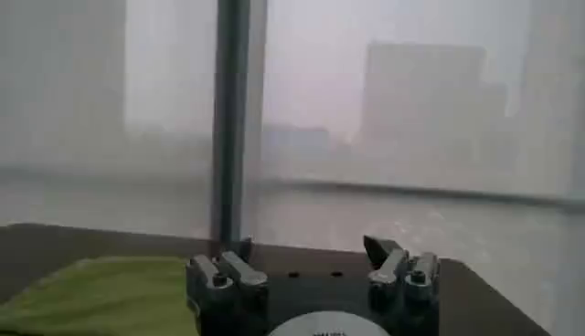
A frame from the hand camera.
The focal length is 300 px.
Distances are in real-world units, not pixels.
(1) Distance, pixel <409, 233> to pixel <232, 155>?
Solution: Approx. 18.6 in
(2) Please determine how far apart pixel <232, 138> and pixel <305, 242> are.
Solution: Approx. 12.6 in
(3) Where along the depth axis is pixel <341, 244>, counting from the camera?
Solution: Approx. 29.3 in
